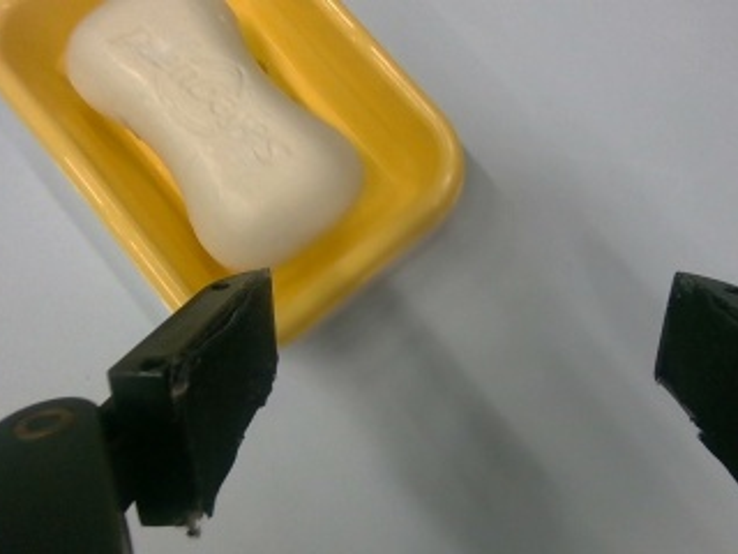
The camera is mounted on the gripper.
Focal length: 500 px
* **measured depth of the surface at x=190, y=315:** 8.1 centimetres
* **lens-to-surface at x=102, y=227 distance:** 17.7 centimetres
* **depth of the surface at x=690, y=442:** 16.4 centimetres
